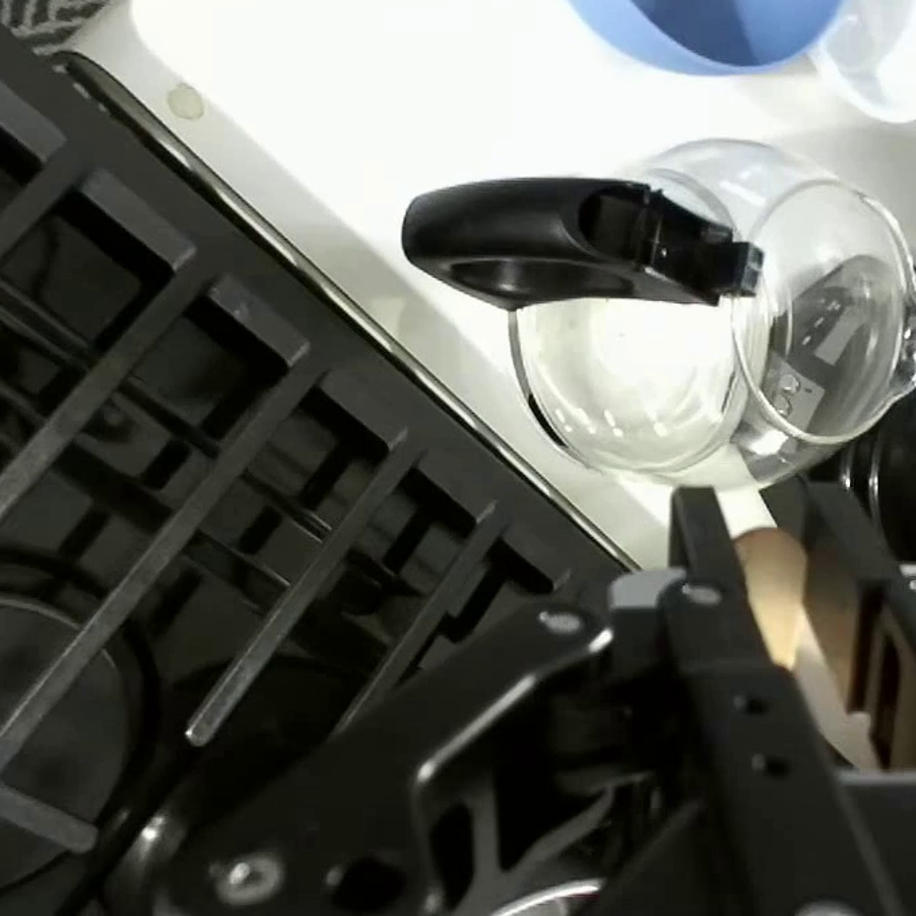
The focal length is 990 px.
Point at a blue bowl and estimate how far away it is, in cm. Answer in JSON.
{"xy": [719, 10], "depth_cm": 48.2}
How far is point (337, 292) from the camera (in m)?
0.404
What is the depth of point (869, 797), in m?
0.094
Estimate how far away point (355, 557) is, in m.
0.418
